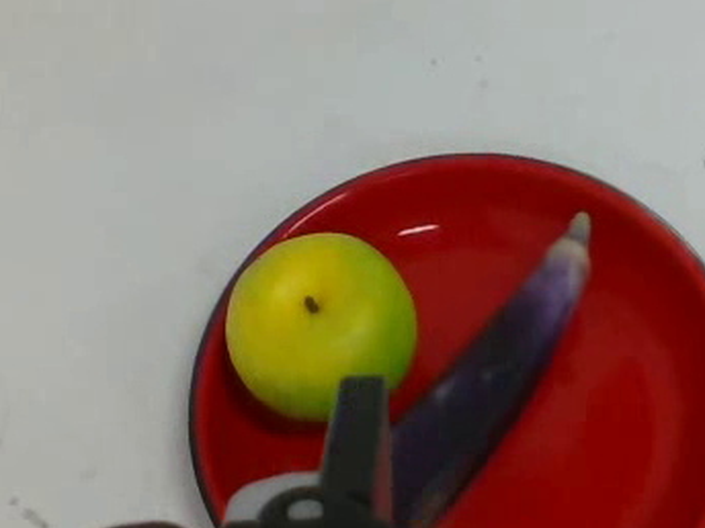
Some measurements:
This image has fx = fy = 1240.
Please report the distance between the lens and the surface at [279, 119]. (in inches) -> 26.7 inches
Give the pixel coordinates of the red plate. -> [660, 383]
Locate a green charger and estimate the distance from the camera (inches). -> This photo doesn't show any green charger.
